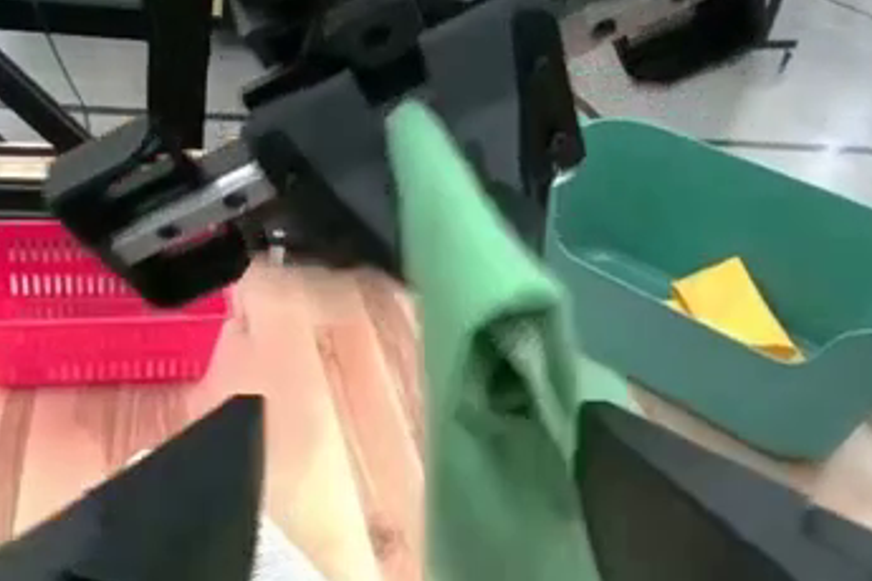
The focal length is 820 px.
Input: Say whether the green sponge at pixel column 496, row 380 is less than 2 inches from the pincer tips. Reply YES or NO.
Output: YES
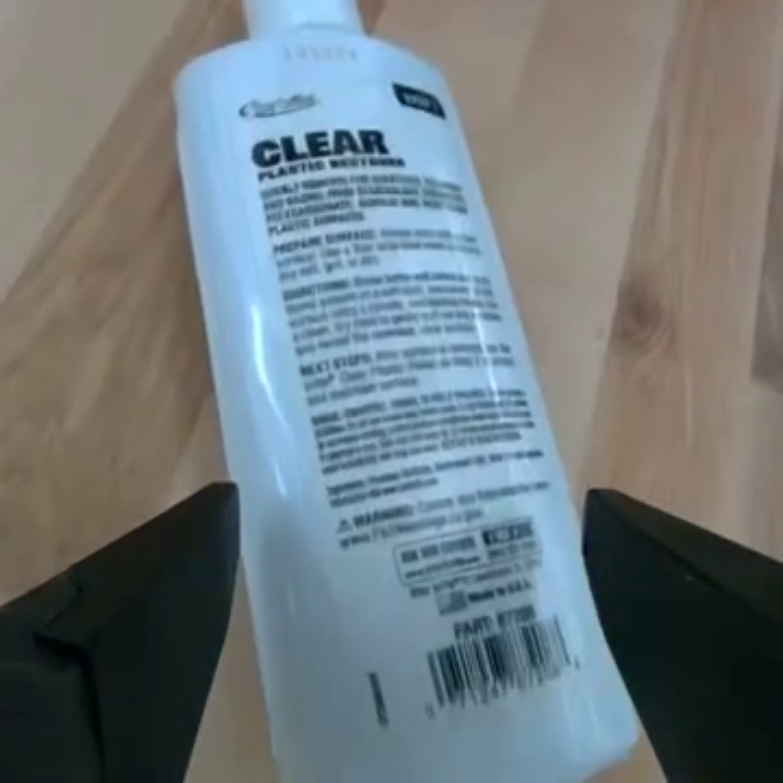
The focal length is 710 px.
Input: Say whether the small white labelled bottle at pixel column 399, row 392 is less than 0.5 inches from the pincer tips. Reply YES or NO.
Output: NO
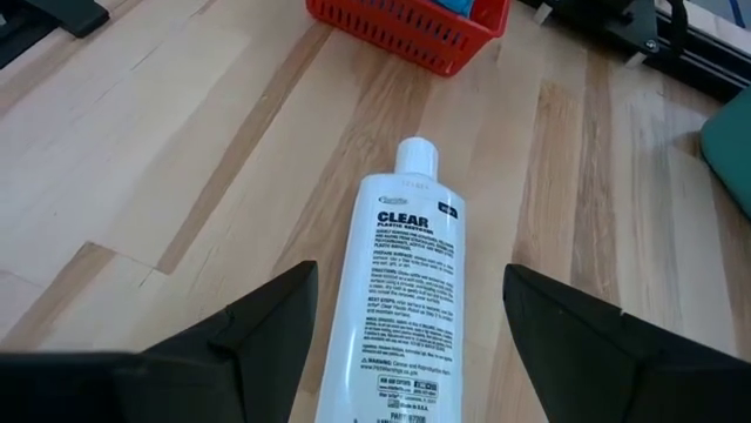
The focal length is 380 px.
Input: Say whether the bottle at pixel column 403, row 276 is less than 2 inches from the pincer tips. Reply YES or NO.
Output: NO
